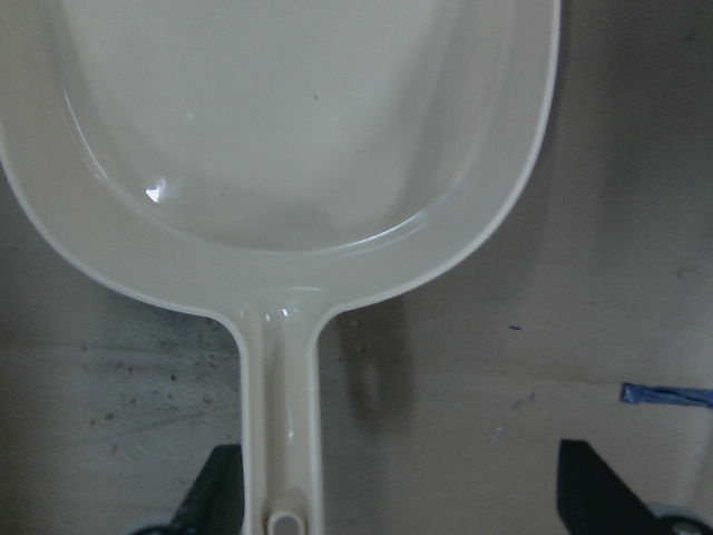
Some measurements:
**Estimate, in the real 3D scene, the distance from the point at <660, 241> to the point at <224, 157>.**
0.22 m

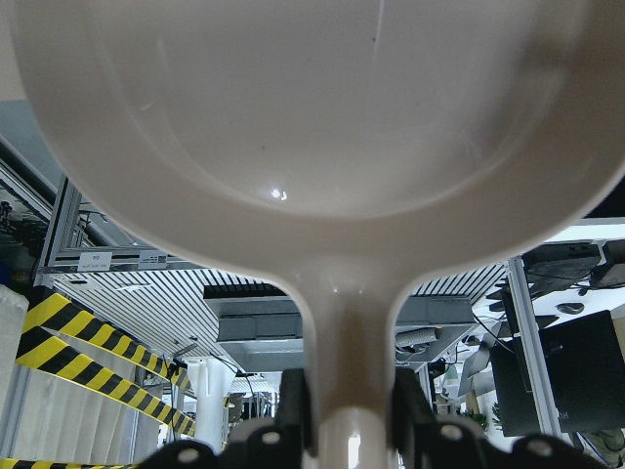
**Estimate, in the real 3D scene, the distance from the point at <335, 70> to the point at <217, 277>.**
1.00 m

